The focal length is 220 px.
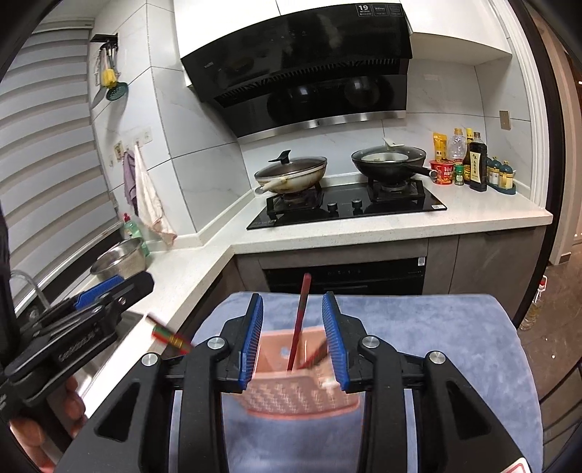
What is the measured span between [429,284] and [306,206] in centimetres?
58.5

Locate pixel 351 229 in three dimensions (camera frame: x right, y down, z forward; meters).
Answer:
(0.187, -0.048, 0.695)

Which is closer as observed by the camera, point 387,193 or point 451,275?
point 451,275

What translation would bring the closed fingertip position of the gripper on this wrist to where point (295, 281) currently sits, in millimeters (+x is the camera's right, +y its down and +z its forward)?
(11, 101, 706)

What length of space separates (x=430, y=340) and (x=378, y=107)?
99.6 cm

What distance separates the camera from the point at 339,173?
1.16 m

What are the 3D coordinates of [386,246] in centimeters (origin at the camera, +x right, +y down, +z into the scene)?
(30.2, 0.8, 68.2)

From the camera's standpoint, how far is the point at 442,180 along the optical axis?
2.900 feet

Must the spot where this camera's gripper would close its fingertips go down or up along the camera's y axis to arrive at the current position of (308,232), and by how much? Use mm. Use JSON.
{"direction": "up", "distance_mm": 75}

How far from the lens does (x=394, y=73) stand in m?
0.68

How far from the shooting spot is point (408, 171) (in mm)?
736

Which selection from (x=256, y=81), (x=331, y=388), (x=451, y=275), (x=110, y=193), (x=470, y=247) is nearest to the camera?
(x=331, y=388)

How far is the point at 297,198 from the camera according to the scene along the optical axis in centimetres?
97.4

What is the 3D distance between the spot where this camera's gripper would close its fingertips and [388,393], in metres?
0.08

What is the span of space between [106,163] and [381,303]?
48.95 inches

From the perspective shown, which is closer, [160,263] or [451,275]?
[451,275]

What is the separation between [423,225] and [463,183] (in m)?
0.55

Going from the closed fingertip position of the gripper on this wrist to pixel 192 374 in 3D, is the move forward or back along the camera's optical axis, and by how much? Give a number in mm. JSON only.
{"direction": "back", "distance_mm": 69}

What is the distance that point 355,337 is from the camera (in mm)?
82

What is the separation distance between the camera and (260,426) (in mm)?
267

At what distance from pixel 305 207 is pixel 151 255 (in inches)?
28.87

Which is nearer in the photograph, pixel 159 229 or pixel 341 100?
pixel 159 229

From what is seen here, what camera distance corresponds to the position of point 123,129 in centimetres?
65.2

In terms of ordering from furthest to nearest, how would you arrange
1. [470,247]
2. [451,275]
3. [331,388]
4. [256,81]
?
[256,81] > [451,275] > [470,247] > [331,388]

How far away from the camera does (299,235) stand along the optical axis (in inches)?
28.77

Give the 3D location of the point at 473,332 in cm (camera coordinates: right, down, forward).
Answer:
(34.2, 16.5, 29.8)

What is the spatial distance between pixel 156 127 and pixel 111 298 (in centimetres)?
79.6
